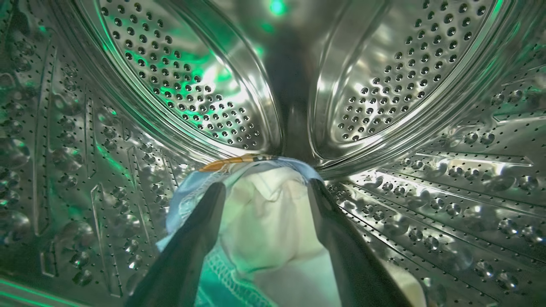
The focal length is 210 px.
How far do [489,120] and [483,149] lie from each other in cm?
3.4

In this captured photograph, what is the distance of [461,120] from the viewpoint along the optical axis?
25.8 centimetres

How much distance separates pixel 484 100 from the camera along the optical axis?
0.779 feet

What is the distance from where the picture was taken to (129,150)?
0.294 metres

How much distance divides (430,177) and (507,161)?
7.9 cm

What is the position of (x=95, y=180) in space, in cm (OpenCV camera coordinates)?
(-21.0, 3.8, 24.3)

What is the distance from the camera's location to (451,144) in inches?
10.48

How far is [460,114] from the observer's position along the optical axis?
25.8 centimetres

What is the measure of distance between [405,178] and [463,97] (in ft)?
0.409

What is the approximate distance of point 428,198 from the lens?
26.2cm

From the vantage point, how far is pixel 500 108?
0.225m

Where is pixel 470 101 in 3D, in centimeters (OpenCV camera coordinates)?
(24.3, -5.8, 24.8)

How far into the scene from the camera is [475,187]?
231mm

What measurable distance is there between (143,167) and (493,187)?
432 millimetres

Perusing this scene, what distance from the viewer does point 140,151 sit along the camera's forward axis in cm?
30.6

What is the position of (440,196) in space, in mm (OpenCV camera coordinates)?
(207, 60, 253)

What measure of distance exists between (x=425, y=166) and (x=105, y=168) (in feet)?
1.378
